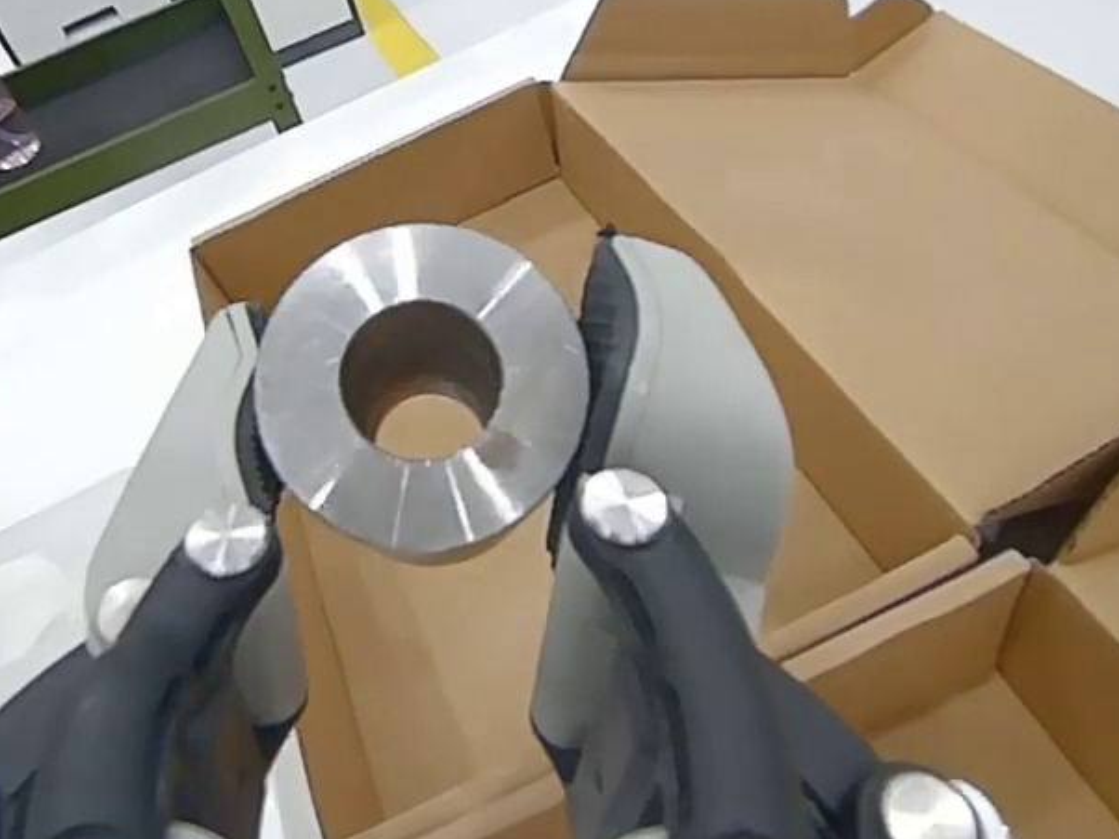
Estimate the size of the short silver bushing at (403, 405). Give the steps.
Physical size: about 4.0 cm
Edge pixels: (304, 505), (538, 271)
Size in the image = sqrt((538 - 304)^2 + (505 - 271)^2) = 331 px
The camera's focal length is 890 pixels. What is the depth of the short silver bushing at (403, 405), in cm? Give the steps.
Distance from the camera = focal length * physical size / size in the image = 890 * 4.0 / 331 = 10.8 cm
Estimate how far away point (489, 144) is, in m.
0.491
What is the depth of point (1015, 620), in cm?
26.1
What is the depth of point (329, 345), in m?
0.108
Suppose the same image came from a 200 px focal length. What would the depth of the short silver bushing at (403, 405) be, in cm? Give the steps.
Distance from the camera = focal length * physical size / size in the image = 200 * 4.0 / 331 = 2.4 cm
